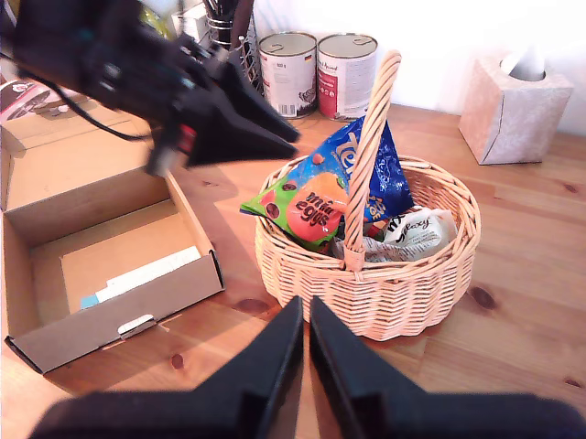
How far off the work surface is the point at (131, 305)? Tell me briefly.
The point at (131, 305) is 1.8 inches above the work surface.

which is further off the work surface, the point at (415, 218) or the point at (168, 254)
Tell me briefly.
The one that's higher is the point at (415, 218).

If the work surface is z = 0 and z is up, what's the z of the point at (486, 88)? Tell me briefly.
The point at (486, 88) is 4.0 inches above the work surface.

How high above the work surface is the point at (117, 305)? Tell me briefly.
The point at (117, 305) is 2.1 inches above the work surface.

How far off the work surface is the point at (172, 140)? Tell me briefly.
Measured up from the work surface, the point at (172, 140) is at 9.3 inches.

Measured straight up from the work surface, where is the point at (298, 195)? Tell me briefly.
The point at (298, 195) is 5.7 inches above the work surface.

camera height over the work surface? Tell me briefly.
The lens's height over the work surface is 15.1 inches.

